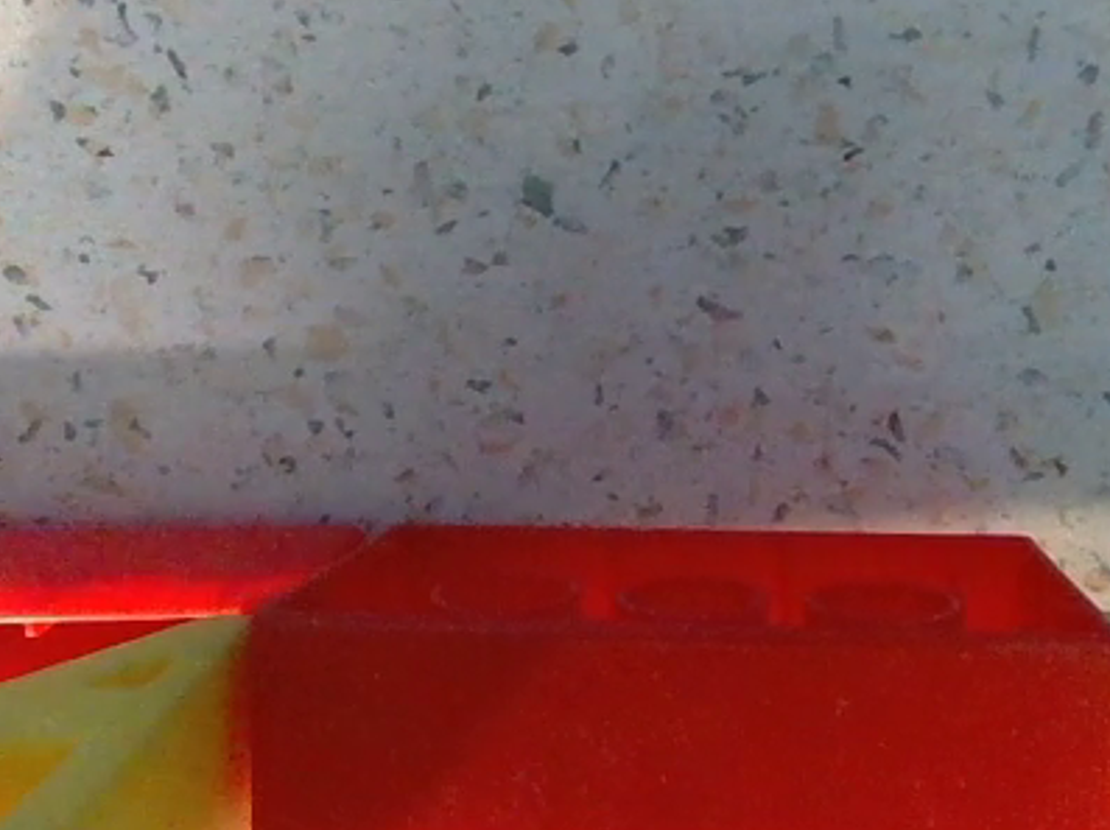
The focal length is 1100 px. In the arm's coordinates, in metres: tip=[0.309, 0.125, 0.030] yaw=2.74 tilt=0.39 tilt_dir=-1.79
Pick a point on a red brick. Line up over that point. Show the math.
Red brick: pixel (697, 708)
Where the gripper would land: (674, 674)
Error right in the picture ≈ 0.002 m
Error up in the picture ≈ 0.005 m (measured in the arm's xy plane; from this camera angle, the point appears below the landing spot)
Picture right, in the arm's axes = (cos(yaw), sin(yaw)) = (cos(2.74), sin(2.74)) = (-0.920, 0.391)
Picture up, in the arm's axes = (-sin(yaw), cos(yaw)) = (-0.391, -0.920)
Move = error right · picture right + error up · picture up = 0.002 · (-0.920, 0.391) + 0.005 · (-0.391, -0.920) = (-0.004, -0.004) m
New position = tip + move = (0.309, 0.125) + (-0.004, -0.004) = (0.305, 0.121) m
Distance to move = √((-0.004)² + (-0.004)²) = 0.006 m
Lined up before the move (within 0.02 m)? 0.006 < 0.02, so yes
